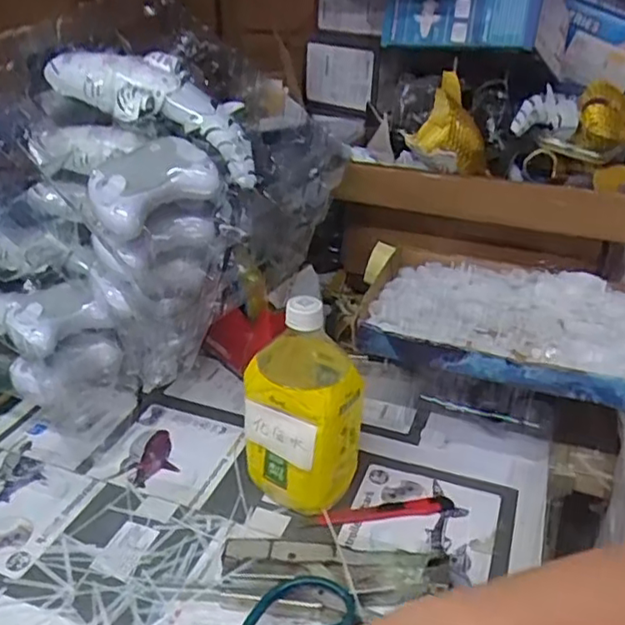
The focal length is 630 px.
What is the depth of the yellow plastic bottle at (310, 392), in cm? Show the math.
Endpoints: (306, 295), (306, 515)
Real size ≈ 19.6 cm
Size in pixels = 515 - 295 = 220 px
Depth = focal length × real size / size in pixels = 630 × 19.6 / 220 = 56.1 cm
